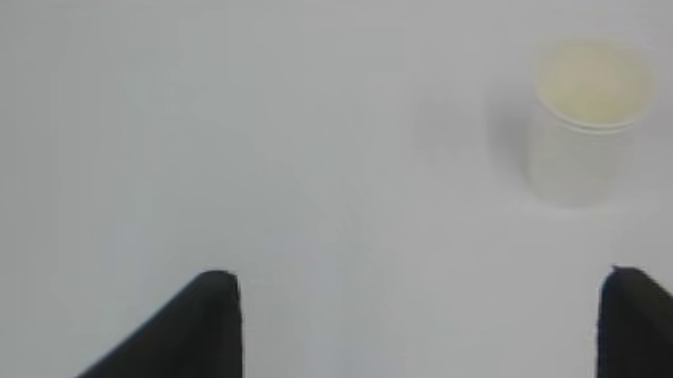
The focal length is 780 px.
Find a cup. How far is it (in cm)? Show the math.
Pixel: (589, 120)
Edge pixels: (577, 206), (600, 42)
Span in the image = √((600 - 577)² + (206 - 42)²) = 166 px
True span ≈ 10.0 cm
Depth = focal length · true span / span in the image = 780 · 10.0 / 166 = 47.0 cm
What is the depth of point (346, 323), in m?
0.420
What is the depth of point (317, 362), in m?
0.405
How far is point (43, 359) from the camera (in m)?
0.403
